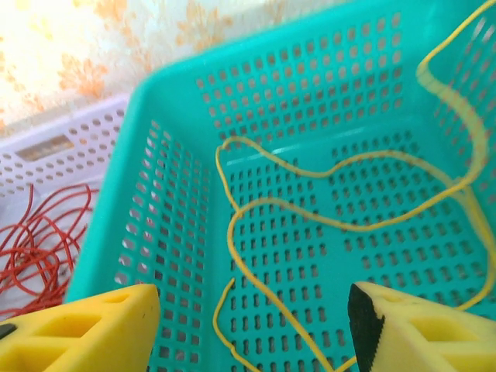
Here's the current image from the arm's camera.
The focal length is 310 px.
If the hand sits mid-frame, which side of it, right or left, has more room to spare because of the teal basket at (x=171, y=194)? Right.
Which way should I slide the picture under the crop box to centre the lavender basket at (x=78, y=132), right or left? Right.
